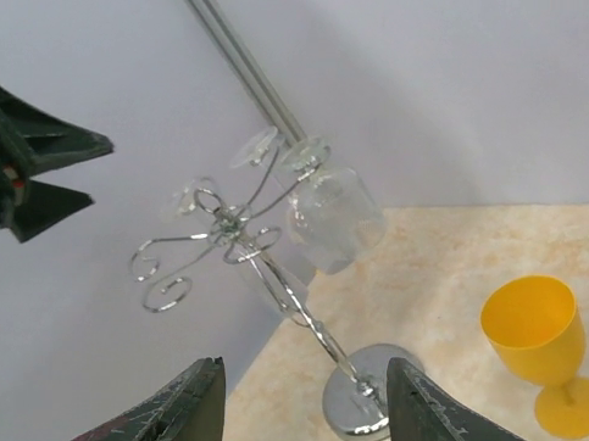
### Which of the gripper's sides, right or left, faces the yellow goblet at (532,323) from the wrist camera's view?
right

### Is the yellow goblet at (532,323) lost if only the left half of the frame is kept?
yes

